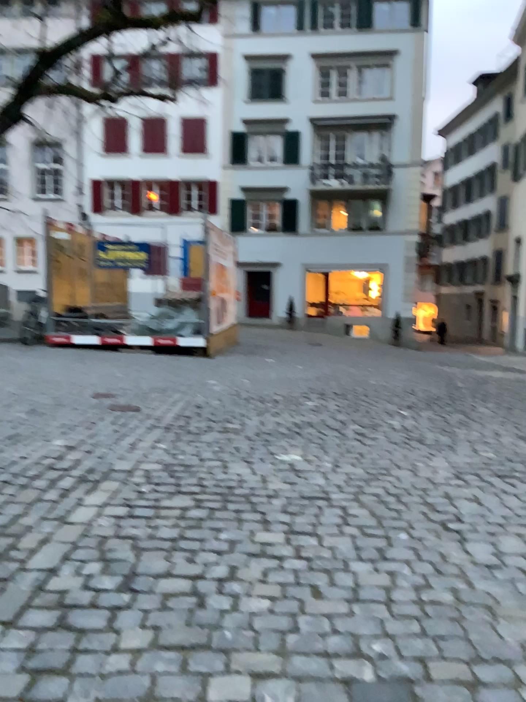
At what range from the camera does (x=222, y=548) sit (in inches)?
109

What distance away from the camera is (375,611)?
7.37ft

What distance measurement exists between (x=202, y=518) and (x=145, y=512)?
1.06 ft

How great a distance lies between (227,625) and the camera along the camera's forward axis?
2.12 meters

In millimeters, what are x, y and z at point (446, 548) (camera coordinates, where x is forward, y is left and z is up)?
(2850, -915, -1015)

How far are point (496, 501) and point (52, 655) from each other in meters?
2.69

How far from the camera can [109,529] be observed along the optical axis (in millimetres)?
2930

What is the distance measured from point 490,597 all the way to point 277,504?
4.25 ft

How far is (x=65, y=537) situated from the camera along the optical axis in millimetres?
2828

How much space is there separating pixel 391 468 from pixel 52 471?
2318 millimetres

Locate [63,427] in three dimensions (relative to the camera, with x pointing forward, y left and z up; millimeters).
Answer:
(4672, 1615, -686)

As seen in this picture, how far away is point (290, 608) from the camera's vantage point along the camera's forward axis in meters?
2.24

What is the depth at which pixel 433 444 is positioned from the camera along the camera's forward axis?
15.6ft

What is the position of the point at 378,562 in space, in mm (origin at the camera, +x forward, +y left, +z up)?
(2676, -540, -1017)

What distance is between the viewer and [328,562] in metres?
2.66

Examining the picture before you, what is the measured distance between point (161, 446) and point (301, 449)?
3.55ft

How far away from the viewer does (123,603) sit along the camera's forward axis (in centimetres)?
226
